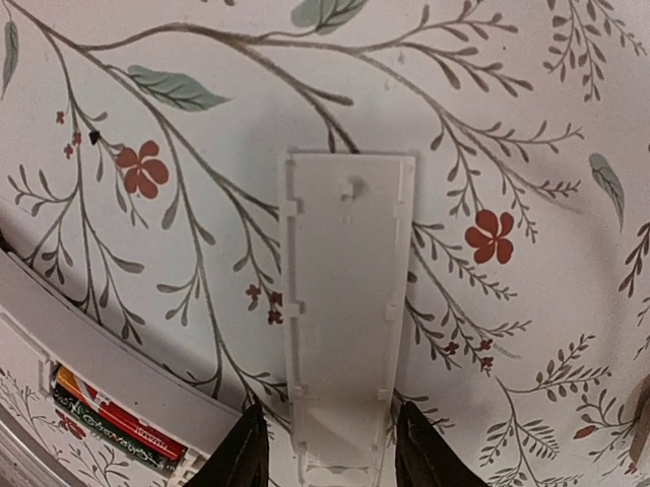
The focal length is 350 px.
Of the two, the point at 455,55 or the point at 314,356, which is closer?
the point at 455,55

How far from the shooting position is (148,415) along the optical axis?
0.078 m

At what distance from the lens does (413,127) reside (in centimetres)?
7.1

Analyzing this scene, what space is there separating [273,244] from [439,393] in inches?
2.54

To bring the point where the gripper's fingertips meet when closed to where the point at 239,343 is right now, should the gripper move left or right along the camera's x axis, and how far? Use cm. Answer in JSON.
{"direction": "left", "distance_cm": 2.5}

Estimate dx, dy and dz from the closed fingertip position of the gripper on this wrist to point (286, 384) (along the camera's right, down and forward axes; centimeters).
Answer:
(-1.3, -1.1, 0.1)

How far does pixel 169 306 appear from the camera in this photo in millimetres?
89

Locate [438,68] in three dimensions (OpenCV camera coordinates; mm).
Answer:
(24, -38, 67)

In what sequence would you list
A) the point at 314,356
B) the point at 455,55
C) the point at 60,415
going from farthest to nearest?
the point at 60,415
the point at 314,356
the point at 455,55

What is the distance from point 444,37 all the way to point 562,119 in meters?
0.035

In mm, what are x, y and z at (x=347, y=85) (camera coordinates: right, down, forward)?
(5, -33, 70)

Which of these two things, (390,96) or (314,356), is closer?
(390,96)

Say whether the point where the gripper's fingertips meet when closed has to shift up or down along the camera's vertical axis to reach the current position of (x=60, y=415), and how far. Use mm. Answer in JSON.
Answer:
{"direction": "down", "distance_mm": 29}

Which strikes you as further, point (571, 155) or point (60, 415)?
point (60, 415)

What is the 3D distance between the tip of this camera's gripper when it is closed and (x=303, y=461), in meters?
0.029

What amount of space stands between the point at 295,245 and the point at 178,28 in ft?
0.198

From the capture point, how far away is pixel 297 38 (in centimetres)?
6.7

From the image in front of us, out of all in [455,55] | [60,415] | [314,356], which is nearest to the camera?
[455,55]

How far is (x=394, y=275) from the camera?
3.21 inches

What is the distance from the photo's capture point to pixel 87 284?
0.293 ft

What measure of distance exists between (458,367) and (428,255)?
3.6 cm

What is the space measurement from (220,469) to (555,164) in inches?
4.08

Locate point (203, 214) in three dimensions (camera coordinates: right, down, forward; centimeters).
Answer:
(-3.0, -0.6, 8.0)

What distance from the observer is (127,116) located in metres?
0.074

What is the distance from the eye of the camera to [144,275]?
0.283 feet

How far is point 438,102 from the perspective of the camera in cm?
6.9
